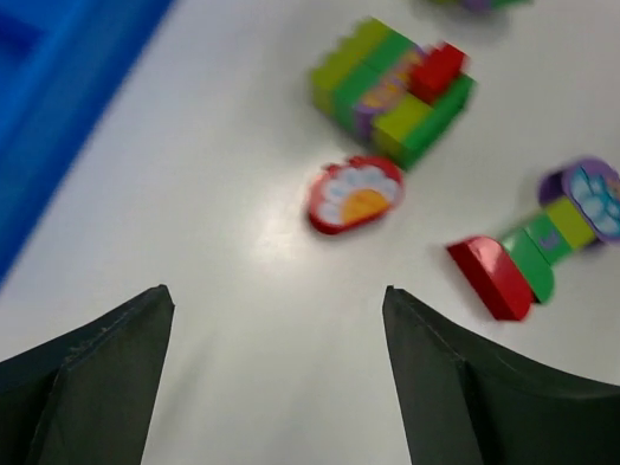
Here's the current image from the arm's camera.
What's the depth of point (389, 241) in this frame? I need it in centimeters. 32.3 cm
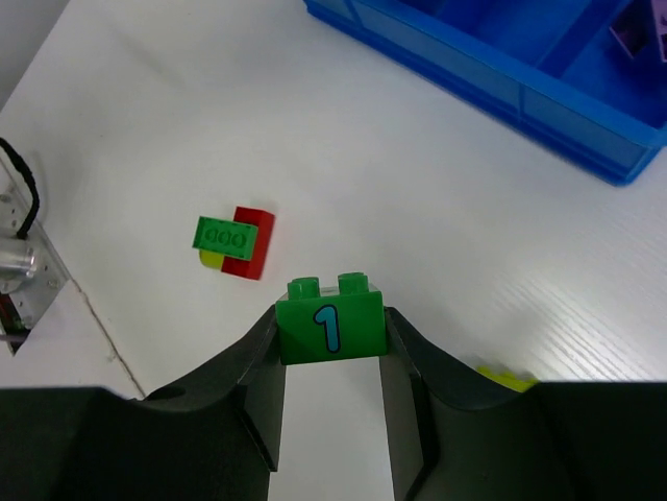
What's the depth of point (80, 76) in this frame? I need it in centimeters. 55.3 cm
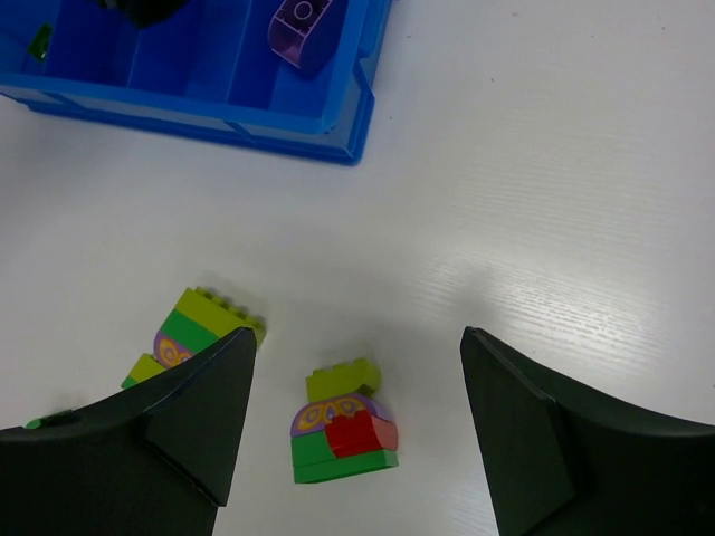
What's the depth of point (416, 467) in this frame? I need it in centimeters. 31.6 cm
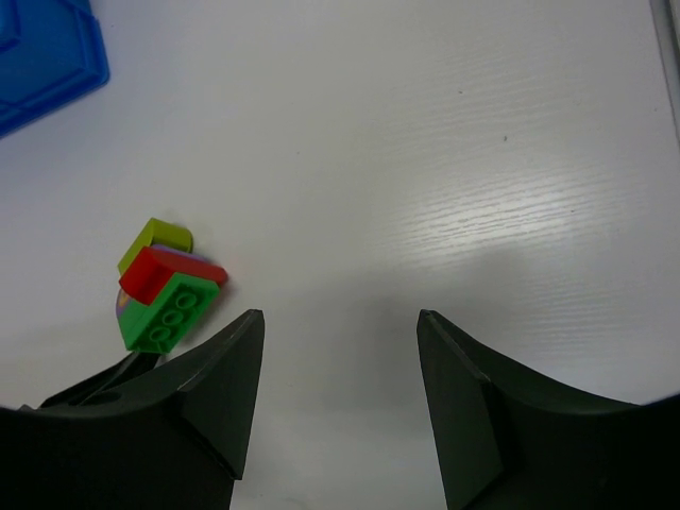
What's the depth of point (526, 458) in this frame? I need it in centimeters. 6.2 cm
